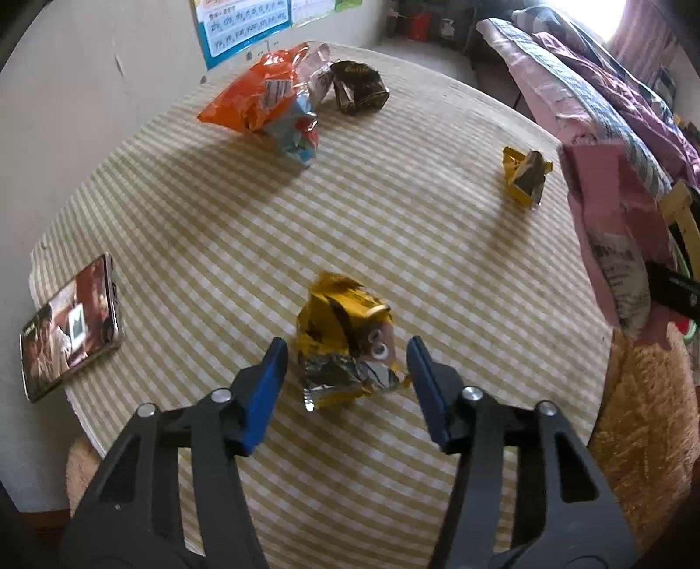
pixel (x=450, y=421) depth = 67 mm
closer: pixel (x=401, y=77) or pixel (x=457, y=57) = pixel (x=401, y=77)
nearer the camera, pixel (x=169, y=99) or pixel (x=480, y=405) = pixel (x=480, y=405)
